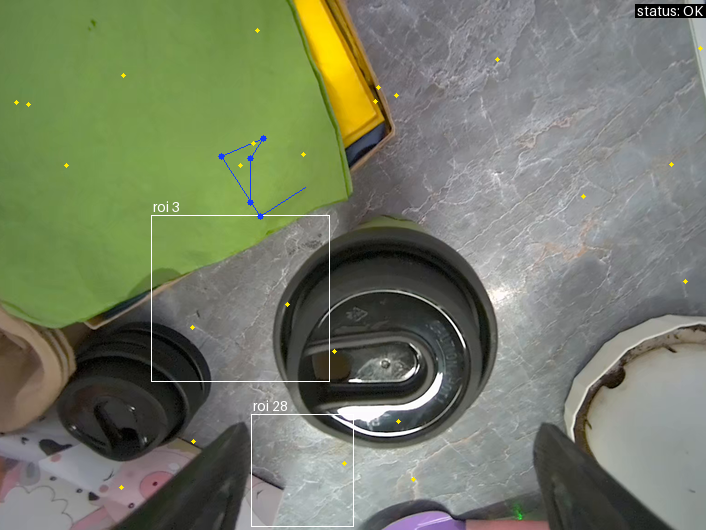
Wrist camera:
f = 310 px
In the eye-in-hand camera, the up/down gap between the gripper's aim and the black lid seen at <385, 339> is 2 centimeters up.
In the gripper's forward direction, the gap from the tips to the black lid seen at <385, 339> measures 2 centimeters.
